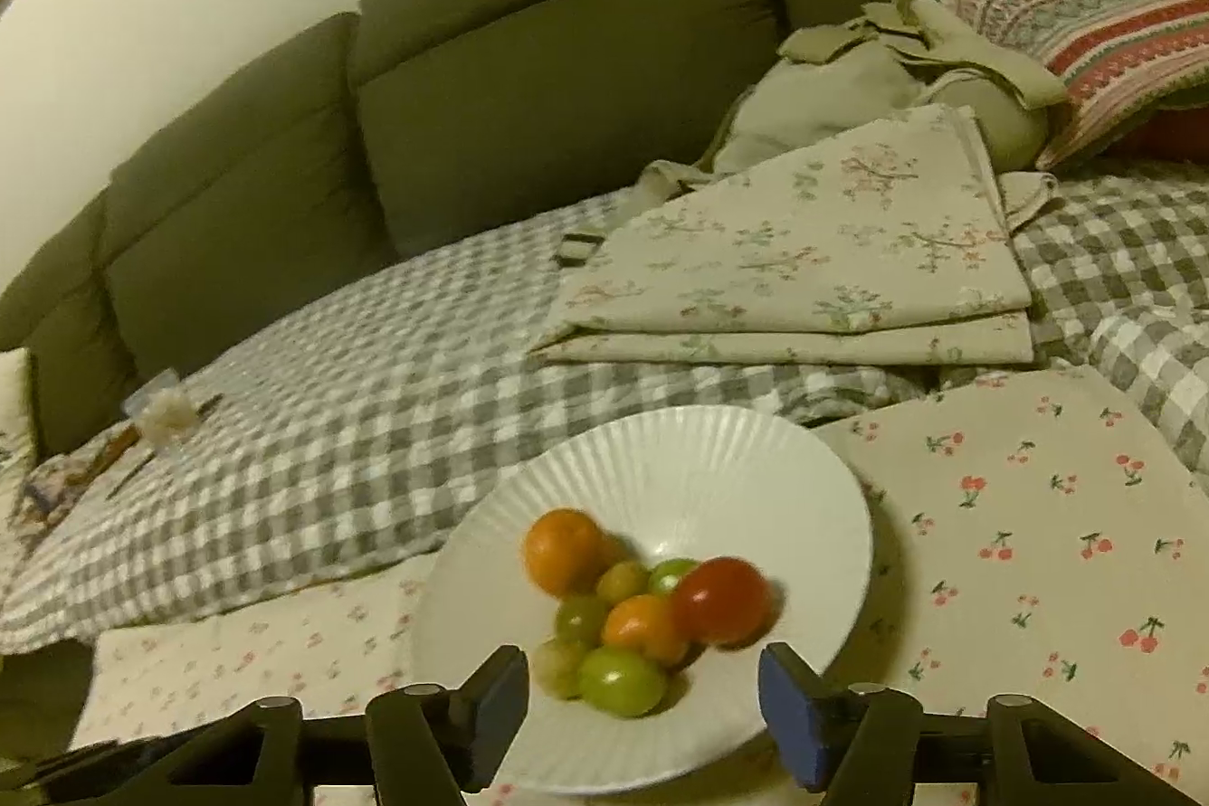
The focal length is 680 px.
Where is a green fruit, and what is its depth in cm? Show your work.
Location: (622, 679)
Opposite edges: (582, 664), (661, 704)
Size in the image = √((661 - 582)² + (704 - 664)²) = 89 px
Actual size ≈ 3.5 cm
Depth = focal length · actual size / size in the image = 680 · 3.5 / 89 = 26.7 cm
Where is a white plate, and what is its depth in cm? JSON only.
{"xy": [735, 451], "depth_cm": 32.9}
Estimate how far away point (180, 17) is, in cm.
75.7
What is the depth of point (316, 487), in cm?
42.3
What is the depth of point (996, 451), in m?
0.287
